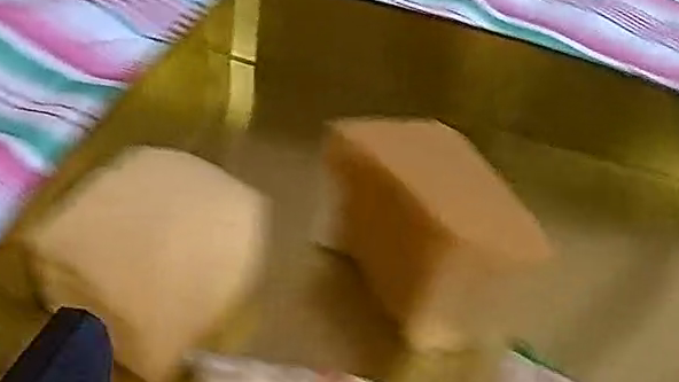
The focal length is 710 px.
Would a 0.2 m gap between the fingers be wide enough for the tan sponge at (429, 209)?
Yes

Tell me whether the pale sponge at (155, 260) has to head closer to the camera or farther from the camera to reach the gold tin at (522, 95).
Farther

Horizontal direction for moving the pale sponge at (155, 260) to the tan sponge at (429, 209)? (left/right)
Right

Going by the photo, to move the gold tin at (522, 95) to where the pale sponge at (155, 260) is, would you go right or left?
Left

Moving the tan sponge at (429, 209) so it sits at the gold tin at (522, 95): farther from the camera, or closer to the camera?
Farther

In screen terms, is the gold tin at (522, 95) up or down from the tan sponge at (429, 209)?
Up

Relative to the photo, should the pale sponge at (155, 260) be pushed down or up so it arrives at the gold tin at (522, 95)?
Up

